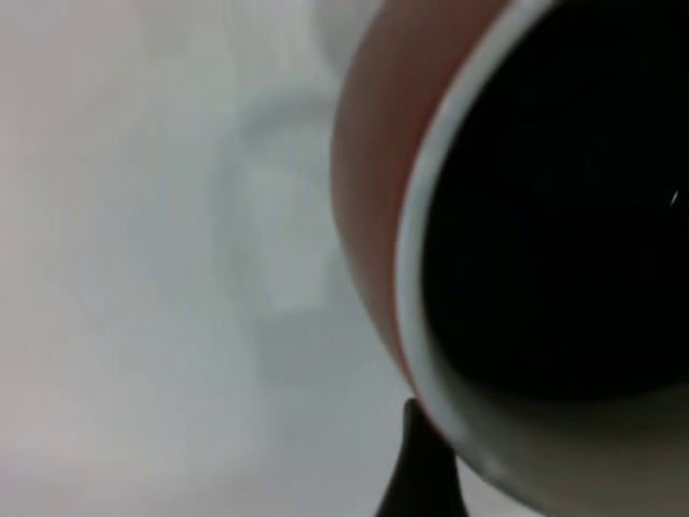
- depth of the surface at (281, 171)
Don't use digits.
- One hundred eighty millimetres.
- Give me the depth of the surface at (26, 246). Don't use digits.
- One hundred eighty-five millimetres.
- The surface at (252, 66) from the surface at (270, 24), distance? Don't use digits.
- Eleven millimetres.
- Estimate the distance from the camera to the surface at (252, 66). Don't use digits.
- One hundred seventy-one millimetres.
- At what distance from the camera does the surface at (204, 266) appear? Don't use digits.
- One hundred eighty-eight millimetres.
